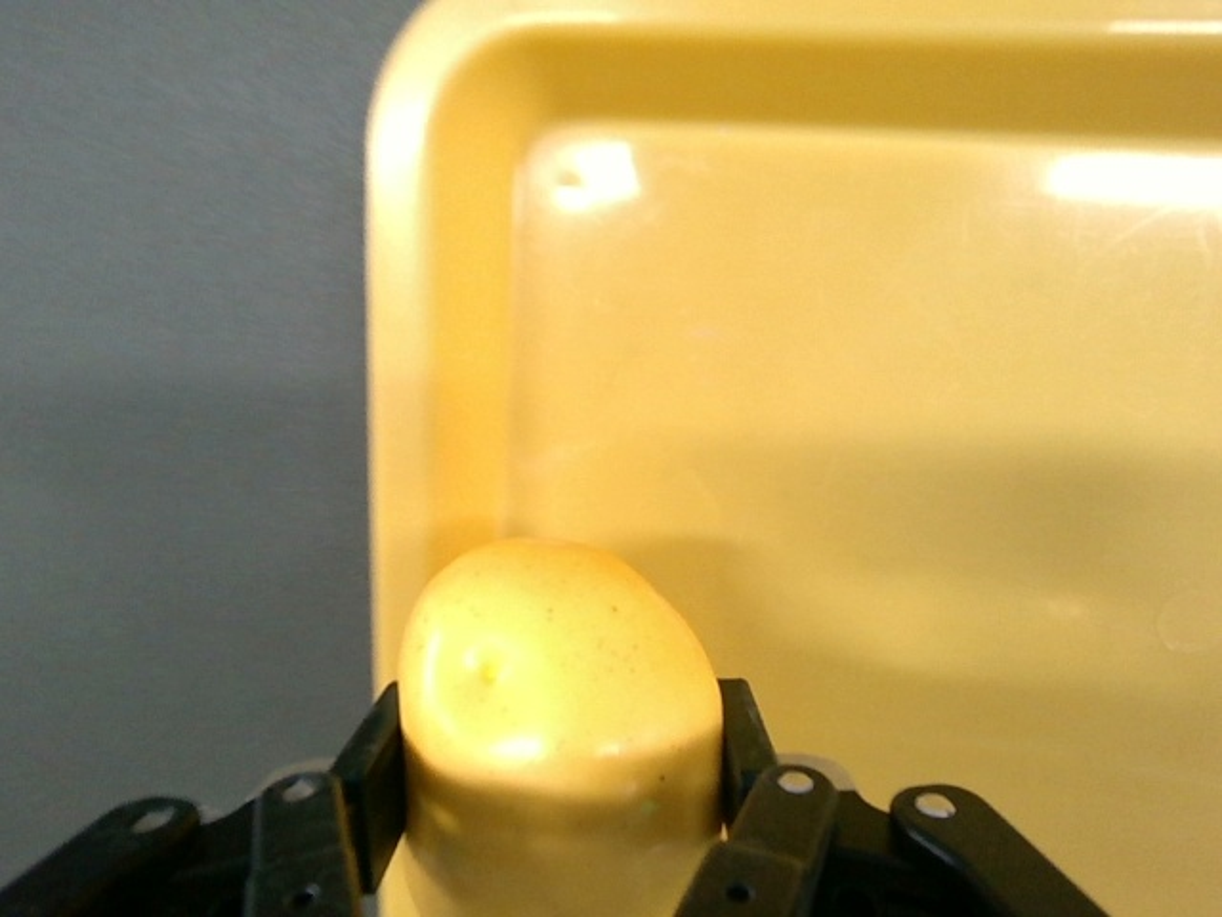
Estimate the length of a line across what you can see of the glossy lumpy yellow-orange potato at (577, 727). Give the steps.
Actual size ≈ 5.4 cm
Edge pixels: (403, 727), (720, 727)
Size in the image = 720 - 403 = 317 px
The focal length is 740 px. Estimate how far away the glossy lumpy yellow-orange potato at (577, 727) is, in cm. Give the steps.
Distance from the camera = focal length * actual size / size in the image = 740 * 5.4 / 317 = 12.6 cm
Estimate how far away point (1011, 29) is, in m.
0.147
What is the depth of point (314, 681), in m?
0.216
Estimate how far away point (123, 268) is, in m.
0.198
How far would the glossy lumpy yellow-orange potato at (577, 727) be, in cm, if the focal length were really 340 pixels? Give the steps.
Distance from the camera = focal length * actual size / size in the image = 340 * 5.4 / 317 = 5.8 cm
